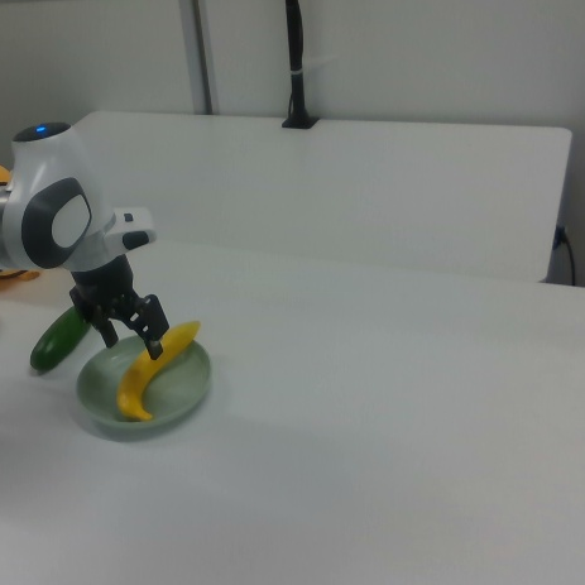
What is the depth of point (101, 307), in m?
1.02
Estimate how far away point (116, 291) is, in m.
0.98
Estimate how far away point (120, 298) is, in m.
1.00
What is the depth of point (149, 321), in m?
0.99
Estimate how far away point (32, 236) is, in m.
0.82
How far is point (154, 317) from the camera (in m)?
0.99
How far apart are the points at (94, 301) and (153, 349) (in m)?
0.11
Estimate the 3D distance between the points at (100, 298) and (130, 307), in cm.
4.3
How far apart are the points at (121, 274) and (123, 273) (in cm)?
0.4
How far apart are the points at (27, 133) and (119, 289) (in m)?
0.23
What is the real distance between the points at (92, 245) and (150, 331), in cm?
14.7
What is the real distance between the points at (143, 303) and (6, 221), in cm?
23.1
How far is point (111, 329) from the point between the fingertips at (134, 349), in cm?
4.6
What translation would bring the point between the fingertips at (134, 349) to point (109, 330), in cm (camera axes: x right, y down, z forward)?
-3.7, -2.6, 1.1
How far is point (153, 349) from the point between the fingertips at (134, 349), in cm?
5.1
